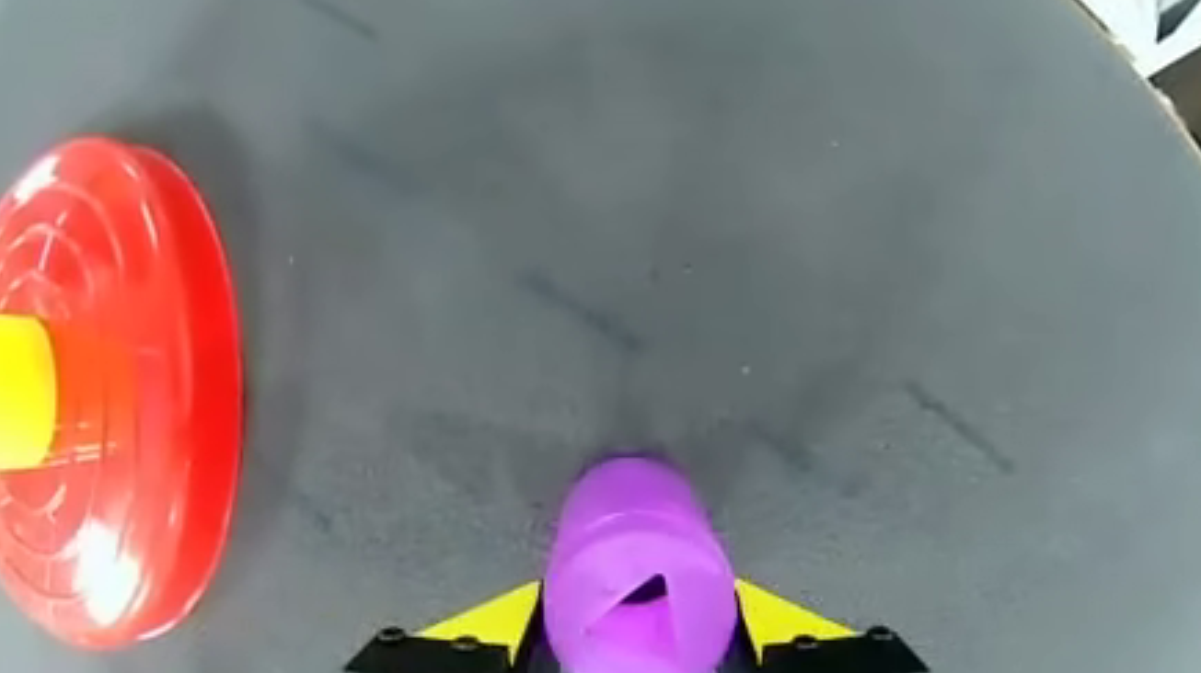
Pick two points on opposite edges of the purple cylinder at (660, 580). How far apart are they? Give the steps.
True span ~ 2.8 cm
Endpoints: (545, 580), (733, 580)
Apparent span = 733 - 545 = 188 px
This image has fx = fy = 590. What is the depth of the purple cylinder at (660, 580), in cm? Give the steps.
Depth = focal length * true span / apparent span = 590 * 2.8 / 188 = 8.8 cm
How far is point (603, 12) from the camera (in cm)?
14.2
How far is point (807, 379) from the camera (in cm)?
14.3
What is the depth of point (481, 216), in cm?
13.9
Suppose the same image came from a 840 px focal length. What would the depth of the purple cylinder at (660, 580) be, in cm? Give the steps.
Depth = focal length * true span / apparent span = 840 * 2.8 / 188 = 12.5 cm
